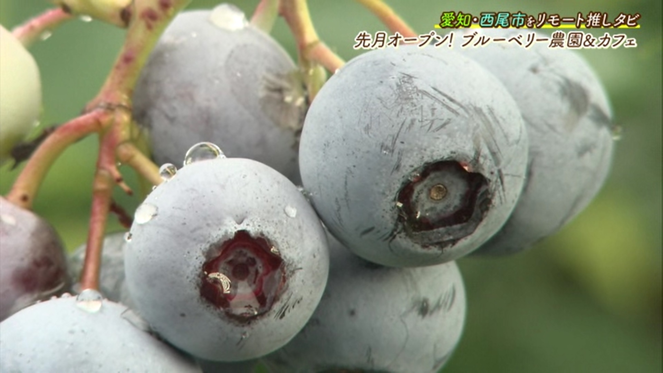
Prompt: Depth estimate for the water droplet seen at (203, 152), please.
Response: 4 in.

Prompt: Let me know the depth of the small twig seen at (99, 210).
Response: 5 in.

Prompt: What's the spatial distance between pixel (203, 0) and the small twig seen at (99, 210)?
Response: 2 in.

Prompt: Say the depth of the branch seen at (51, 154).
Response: 5 in.

